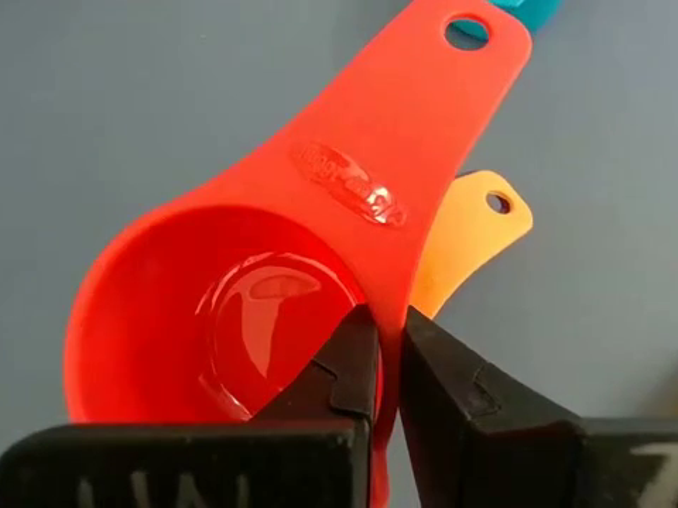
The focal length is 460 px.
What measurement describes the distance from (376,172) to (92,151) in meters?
0.155

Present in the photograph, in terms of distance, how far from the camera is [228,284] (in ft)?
0.434

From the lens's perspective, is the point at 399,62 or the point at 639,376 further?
the point at 639,376

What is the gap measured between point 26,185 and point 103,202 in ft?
0.123

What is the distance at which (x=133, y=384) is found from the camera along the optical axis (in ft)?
0.380

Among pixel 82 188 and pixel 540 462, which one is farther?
pixel 82 188

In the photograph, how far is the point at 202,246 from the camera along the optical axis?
0.395 feet

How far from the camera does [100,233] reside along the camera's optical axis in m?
0.196

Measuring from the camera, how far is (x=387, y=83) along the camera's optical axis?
0.127 m

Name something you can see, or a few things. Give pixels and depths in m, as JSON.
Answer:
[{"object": "red measuring cup", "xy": [240, 305], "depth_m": 0.133}, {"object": "orange handle", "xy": [475, 232], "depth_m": 0.179}]

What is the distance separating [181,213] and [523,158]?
0.149 m

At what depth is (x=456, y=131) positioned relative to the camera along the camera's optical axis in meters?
0.120

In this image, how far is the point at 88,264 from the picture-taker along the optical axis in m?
0.193

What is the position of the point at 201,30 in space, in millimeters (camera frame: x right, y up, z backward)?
(-67, 109, -228)

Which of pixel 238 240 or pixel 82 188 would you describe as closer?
pixel 238 240

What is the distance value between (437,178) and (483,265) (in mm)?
82

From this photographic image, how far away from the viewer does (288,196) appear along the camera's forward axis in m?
0.110

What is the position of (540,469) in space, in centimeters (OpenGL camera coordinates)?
(2.0, -2.1, -4.5)
